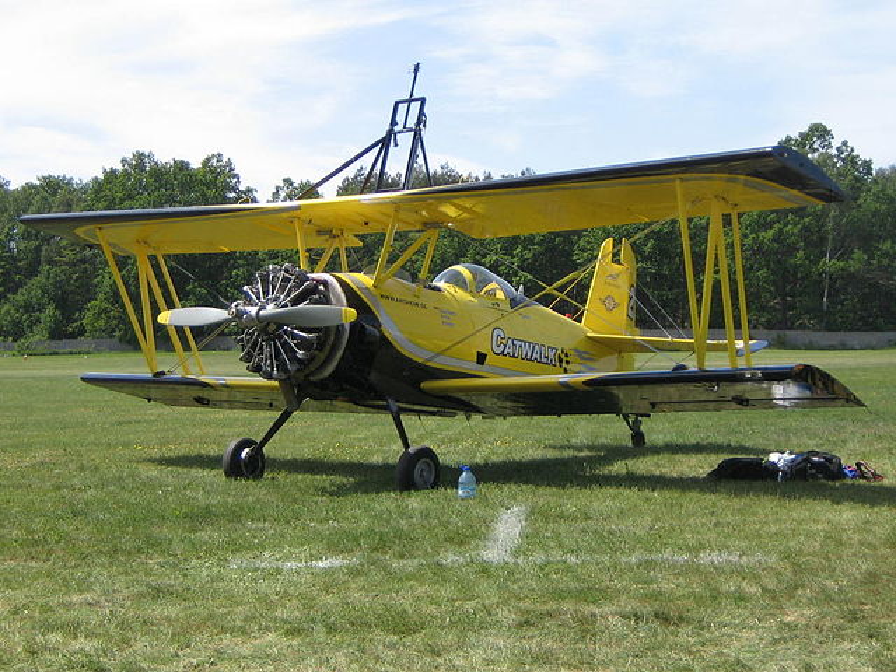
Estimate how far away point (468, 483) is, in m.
9.18
